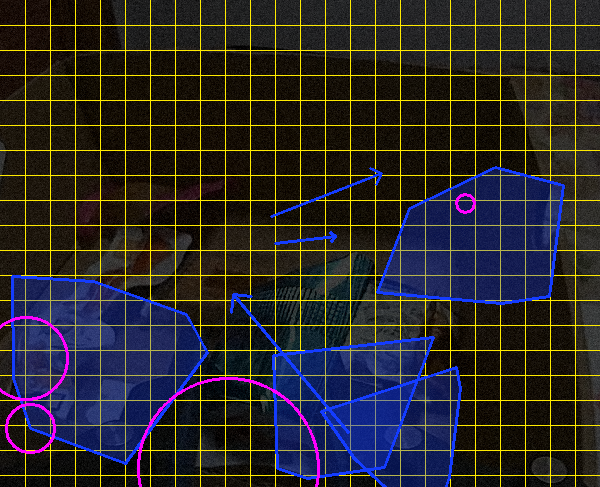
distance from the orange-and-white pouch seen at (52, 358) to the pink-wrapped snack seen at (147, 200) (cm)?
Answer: 13.1 centimetres.
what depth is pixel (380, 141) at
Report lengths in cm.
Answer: 29.5 centimetres.
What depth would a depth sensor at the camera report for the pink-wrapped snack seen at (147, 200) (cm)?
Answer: 31.4 centimetres.
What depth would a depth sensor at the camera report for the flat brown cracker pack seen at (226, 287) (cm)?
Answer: 26.8 centimetres.
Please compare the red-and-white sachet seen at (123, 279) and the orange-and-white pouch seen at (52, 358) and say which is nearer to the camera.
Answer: The orange-and-white pouch.
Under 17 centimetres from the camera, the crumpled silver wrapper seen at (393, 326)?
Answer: Nope.
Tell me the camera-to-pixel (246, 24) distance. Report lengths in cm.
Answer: 193.9 centimetres.
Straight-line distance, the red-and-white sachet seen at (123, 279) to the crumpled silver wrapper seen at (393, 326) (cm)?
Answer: 16.3 centimetres.
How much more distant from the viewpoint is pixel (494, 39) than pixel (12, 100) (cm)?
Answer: 149.1 centimetres.
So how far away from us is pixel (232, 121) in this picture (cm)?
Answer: 31.0 centimetres.
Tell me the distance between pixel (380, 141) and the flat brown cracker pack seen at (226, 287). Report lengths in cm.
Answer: 12.8 centimetres.
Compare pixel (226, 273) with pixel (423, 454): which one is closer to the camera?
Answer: Pixel (423, 454).
